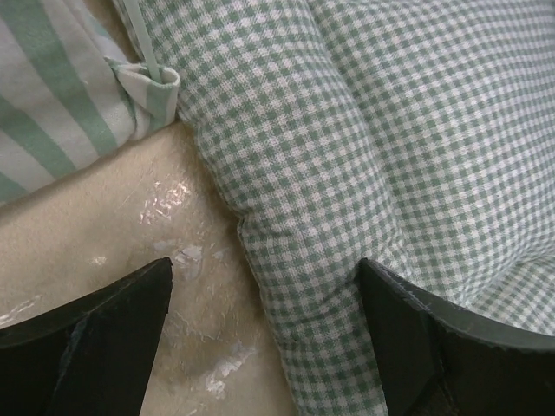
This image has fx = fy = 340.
<question>Let me know the depth of the soft green checked cushion @ (x=380, y=130). Use centimetres.</question>
<answer>15.3</answer>
<question>I'm aiming for the soft green checked cushion @ (x=380, y=130): left or right from here?</question>
<answer>right</answer>
